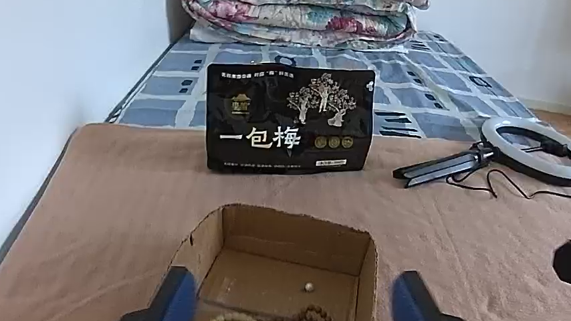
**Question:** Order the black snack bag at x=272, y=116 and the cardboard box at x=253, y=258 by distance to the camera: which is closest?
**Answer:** I'd say the cardboard box.

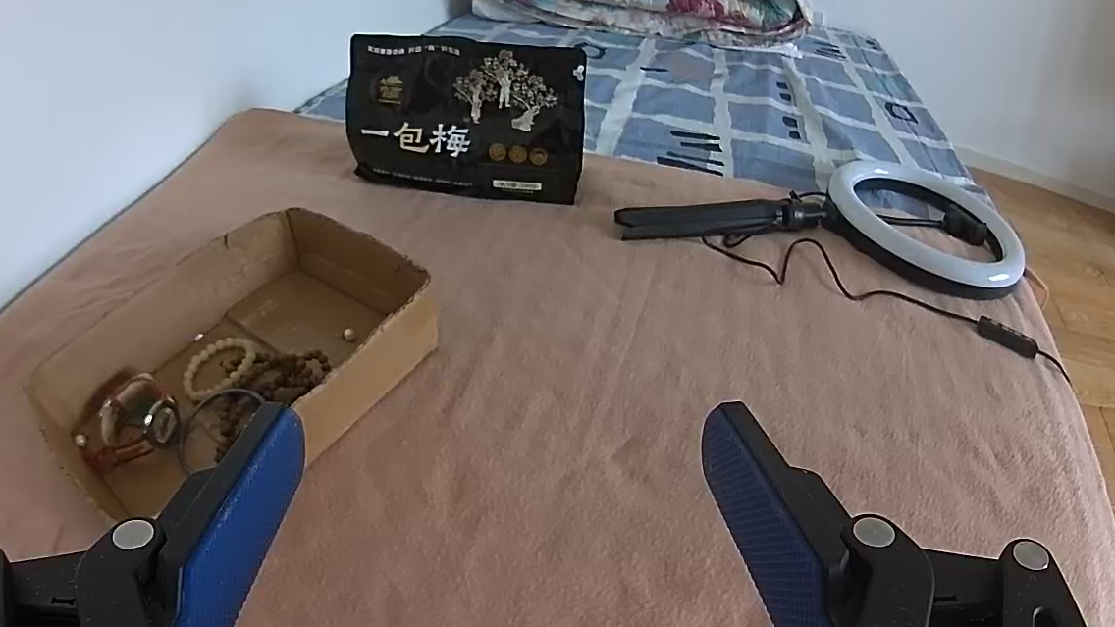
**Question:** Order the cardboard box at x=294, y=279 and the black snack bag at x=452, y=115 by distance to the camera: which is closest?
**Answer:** I'd say the cardboard box.

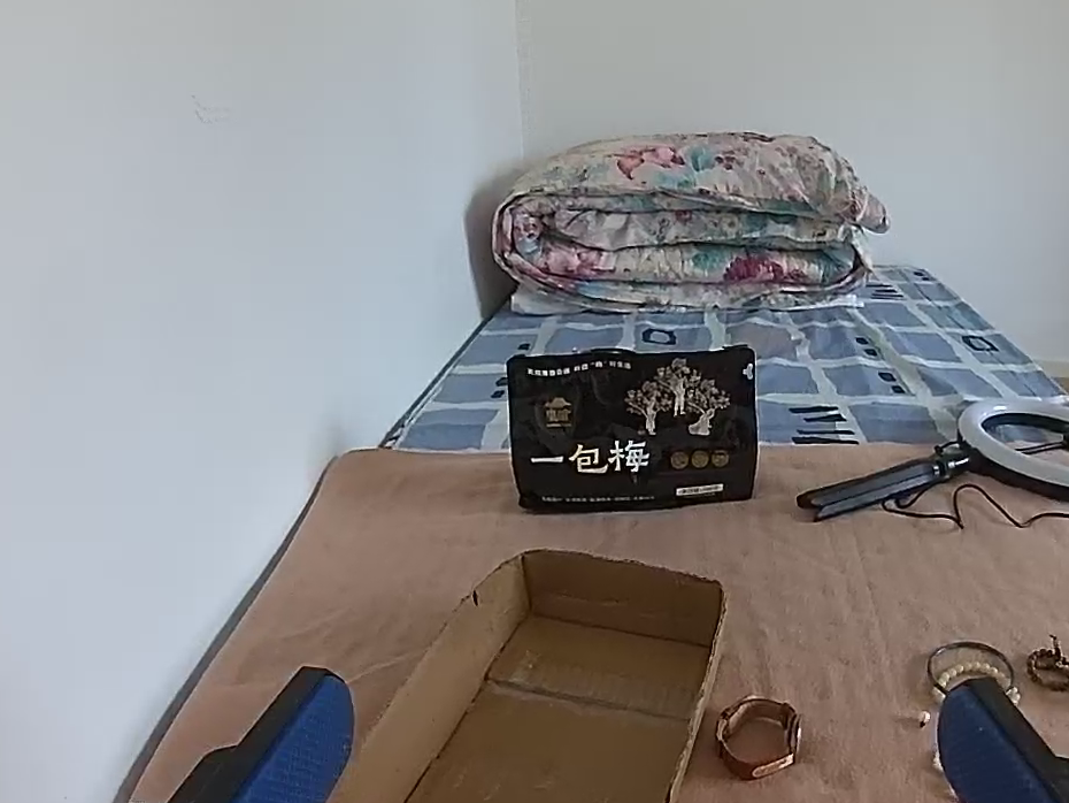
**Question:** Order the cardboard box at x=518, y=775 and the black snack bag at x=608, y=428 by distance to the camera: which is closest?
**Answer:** I'd say the cardboard box.

